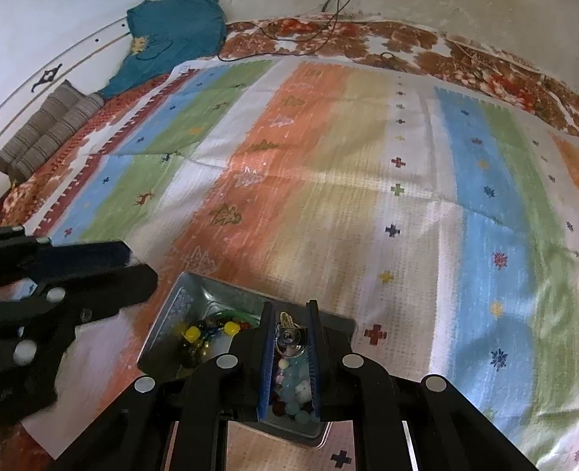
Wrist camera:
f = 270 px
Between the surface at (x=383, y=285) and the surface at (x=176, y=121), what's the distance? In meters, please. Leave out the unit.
0.452
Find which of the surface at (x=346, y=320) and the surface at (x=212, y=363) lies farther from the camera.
surface at (x=346, y=320)
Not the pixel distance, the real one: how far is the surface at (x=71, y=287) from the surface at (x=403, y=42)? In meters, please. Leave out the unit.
0.852
